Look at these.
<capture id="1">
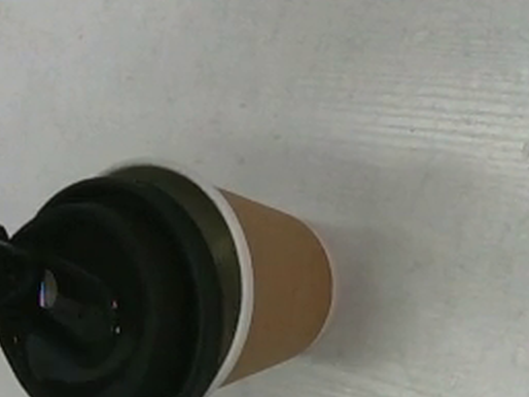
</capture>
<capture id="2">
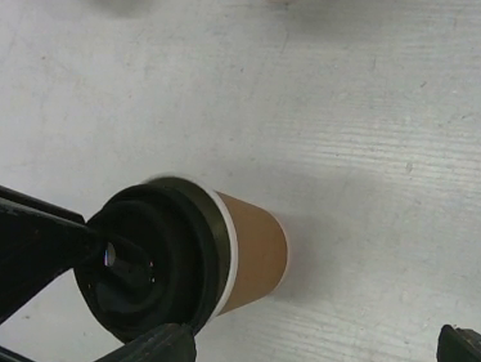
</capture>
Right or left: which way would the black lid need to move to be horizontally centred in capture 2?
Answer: Right
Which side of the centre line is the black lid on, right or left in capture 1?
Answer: Left
